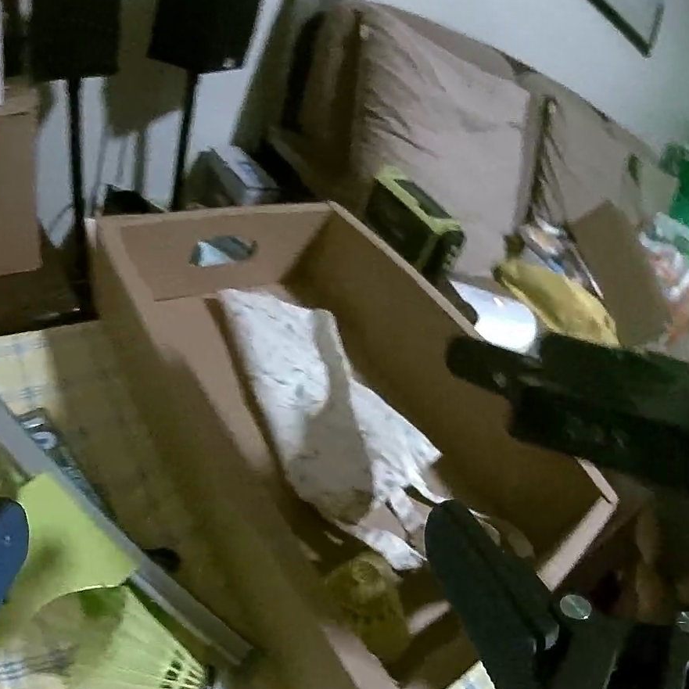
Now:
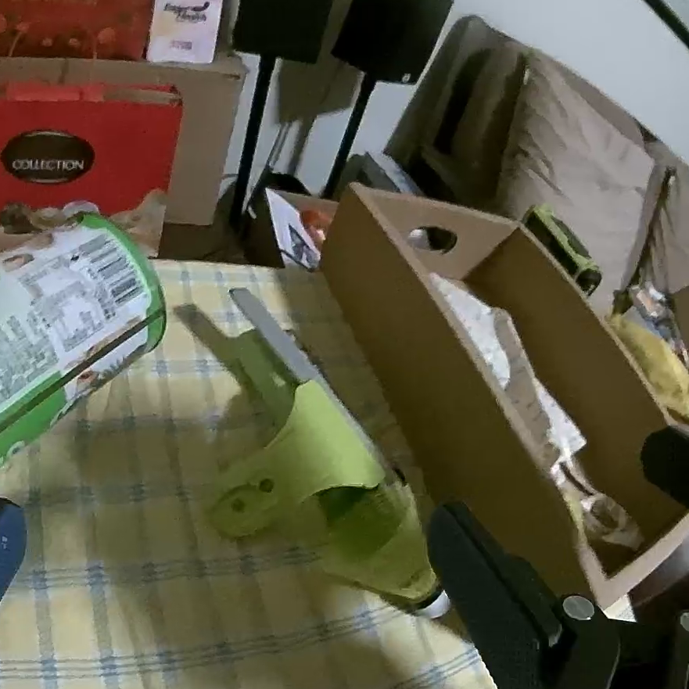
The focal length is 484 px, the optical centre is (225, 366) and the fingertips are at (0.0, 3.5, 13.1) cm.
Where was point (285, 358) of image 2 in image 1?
[14, 453]
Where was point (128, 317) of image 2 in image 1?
out of view
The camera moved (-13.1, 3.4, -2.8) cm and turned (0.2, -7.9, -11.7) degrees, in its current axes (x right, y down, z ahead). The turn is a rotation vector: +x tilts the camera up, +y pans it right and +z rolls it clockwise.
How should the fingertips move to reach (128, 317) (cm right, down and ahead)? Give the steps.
Same point in image 1: out of view, so can't triangulate
Depth by eye ≈ 25.3 cm
Right of the camera = (x - centre x) × depth / focal length = (128 - 225) × 25.3 / 484 = -5.1 cm
Down from the camera = (y - centre y) × depth / focal length = (317 - 366) × 25.3 / 484 = -2.6 cm
Offset = (right, down, depth) - fingertips = (-5.1, -2.6, 25.3) - (0.0, 3.5, 13.1) = (-5.1, -6.1, 12.2) cm
Is that point where the fingertips would close? no
